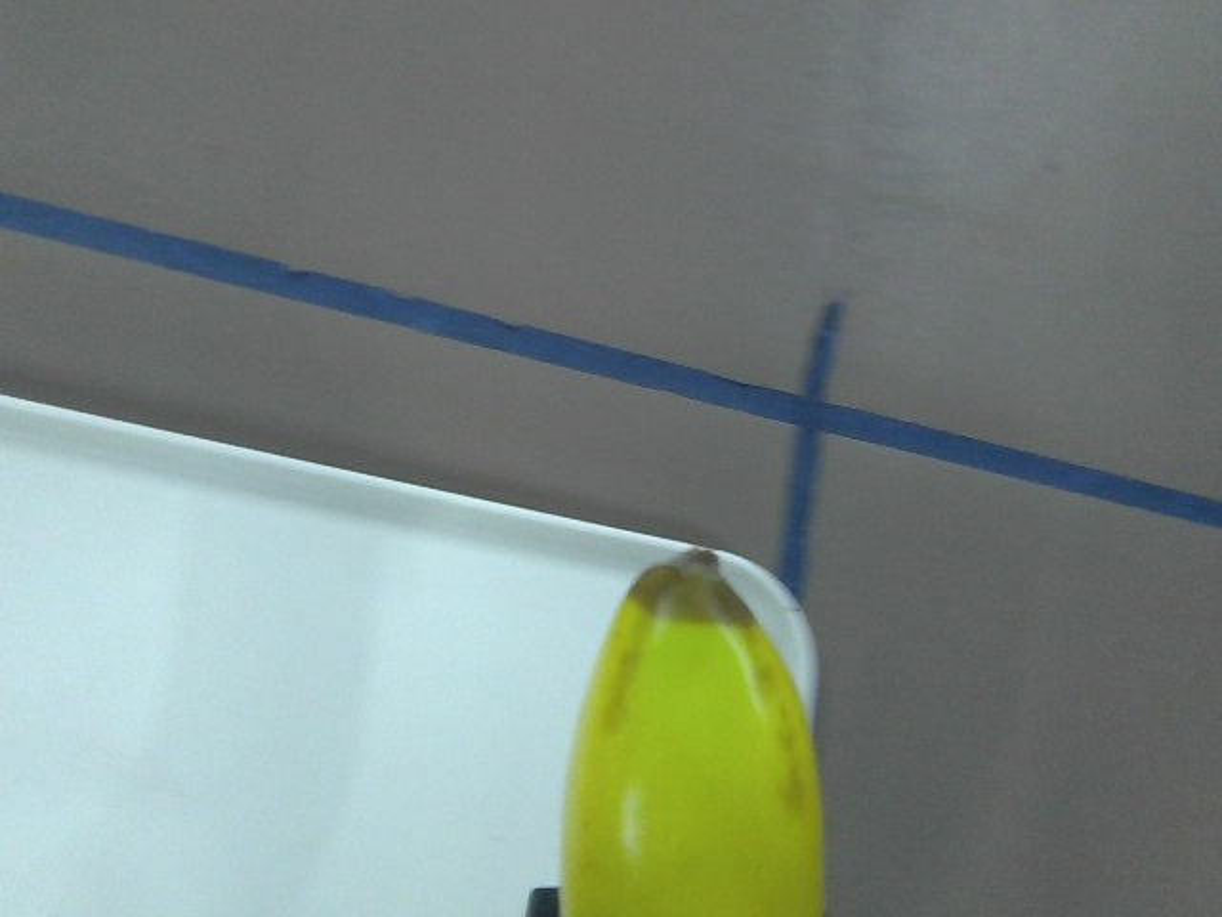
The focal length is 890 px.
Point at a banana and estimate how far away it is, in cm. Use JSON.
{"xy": [694, 803], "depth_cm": 10.5}
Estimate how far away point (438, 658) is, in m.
0.260
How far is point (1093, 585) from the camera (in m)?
0.306
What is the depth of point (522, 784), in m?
0.261
